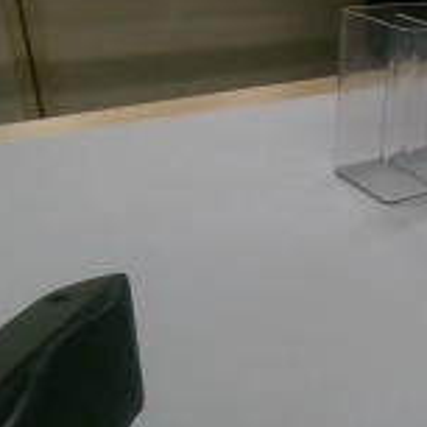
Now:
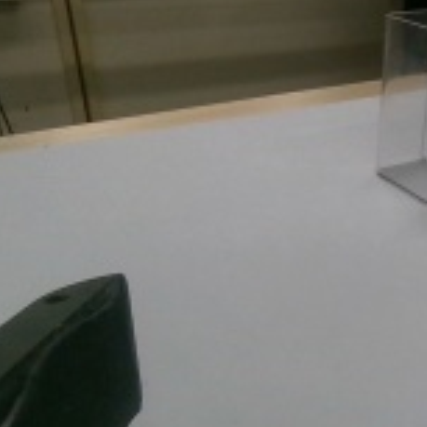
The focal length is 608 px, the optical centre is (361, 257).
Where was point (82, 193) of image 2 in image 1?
[21, 196]
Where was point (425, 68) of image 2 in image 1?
[382, 64]
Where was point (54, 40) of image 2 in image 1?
[3, 32]
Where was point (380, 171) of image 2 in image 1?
[338, 170]
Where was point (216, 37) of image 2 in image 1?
[174, 31]
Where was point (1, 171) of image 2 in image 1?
out of view
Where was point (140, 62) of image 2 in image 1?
[95, 56]
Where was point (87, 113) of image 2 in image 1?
[40, 108]
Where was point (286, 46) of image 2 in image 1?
[246, 40]
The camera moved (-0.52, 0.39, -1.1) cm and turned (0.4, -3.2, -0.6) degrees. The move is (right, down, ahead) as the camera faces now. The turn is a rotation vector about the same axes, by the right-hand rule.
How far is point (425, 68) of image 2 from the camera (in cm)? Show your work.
In image 1: (382, 64)
Lens distortion: small
Corrected for the turn = (382, 64) rotated by (-0.4, 3.2, 0.6) degrees = (418, 68)
Parallax in x = 418 - 425 = -7 px, too small to triangulate
Depth by eye ≈ 33.7 cm
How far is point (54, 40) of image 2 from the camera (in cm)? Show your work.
In image 1: (3, 32)
Lens distortion: small
Corrected for the turn = (3, 32) rotated by (-0.4, 3.2, 0.6) degrees = (50, 40)
Parallax in x = 50 - 54 = -4 px, too small to triangulate
Depth by eye ≈ 131.1 cm
